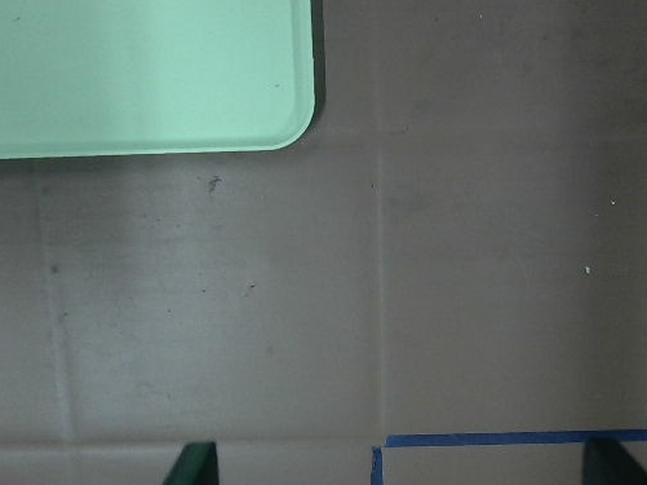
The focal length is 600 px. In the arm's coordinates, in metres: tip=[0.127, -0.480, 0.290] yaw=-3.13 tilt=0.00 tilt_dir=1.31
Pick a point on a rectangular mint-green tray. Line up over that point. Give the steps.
Rectangular mint-green tray: at (105, 31)
Going straight down, the gripper lands at: (372, 274)
Error right in the image ~ -0.184 m
Error up in the image ~ 0.176 m
Image right, in the arm's axes = (cos(yaw), sin(yaw)) = (cos(-3.13), sin(-3.13)) = (-1.000, -0.012)
Image up, in the arm's axes = (-sin(yaw), cos(yaw)) = (0.012, -1.000)
Move = error right * image right + error up * image up = -0.184 * (-1.000, -0.012) + 0.176 * (0.012, -1.000) = (0.186, -0.174) m
Target = tip + move = (0.127, -0.480) + (0.186, -0.174) = (0.313, -0.654) m
Length of the move = sqrt(0.186**2 + (-0.174)**2) = 0.255 m
Lined up already (within 0.02 m)? 0.255 >= 0.02, so no
